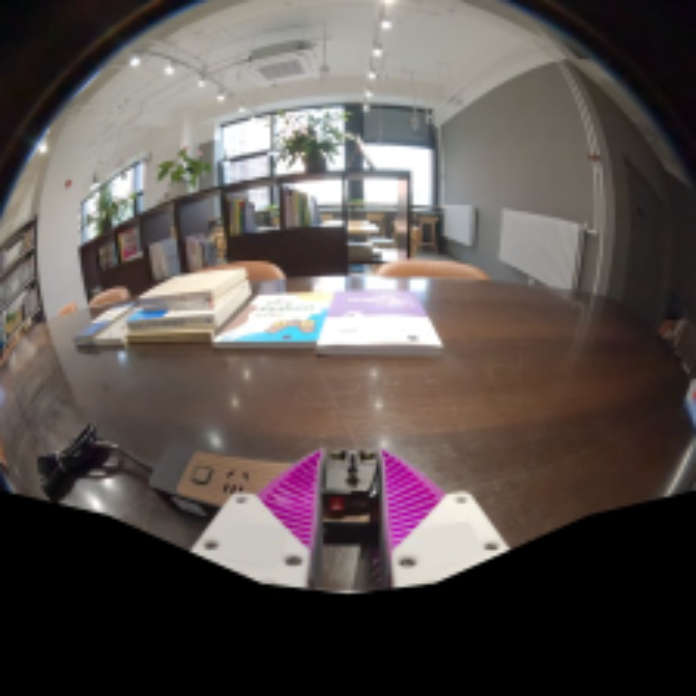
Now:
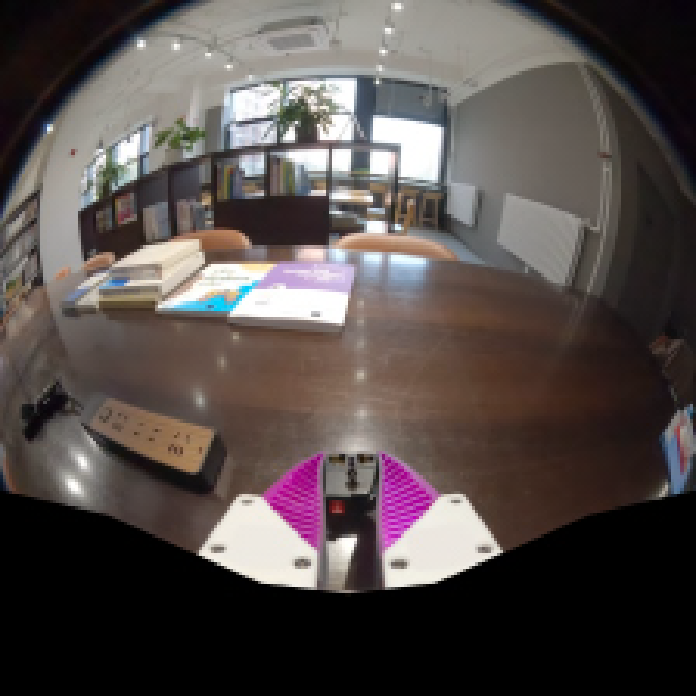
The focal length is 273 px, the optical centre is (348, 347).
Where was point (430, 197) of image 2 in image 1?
[426, 221]
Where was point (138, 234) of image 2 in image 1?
[145, 272]
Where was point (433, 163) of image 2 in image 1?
[425, 187]
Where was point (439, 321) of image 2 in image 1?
[510, 336]
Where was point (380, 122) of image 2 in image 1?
[372, 150]
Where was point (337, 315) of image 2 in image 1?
[431, 337]
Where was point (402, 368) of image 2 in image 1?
[505, 379]
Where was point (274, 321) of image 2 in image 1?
[371, 348]
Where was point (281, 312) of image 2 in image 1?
[374, 338]
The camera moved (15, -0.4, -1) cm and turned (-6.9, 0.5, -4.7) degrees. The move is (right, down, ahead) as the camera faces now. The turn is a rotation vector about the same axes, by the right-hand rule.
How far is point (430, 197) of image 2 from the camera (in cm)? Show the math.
Same point in image 1: (426, 221)
Lens distortion: too large to triangulate
Estimated depth ≈ 500.1 cm
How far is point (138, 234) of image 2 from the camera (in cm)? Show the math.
Same point in image 1: (145, 272)
Lens distortion: too large to triangulate
Estimated depth ≈ 160.9 cm
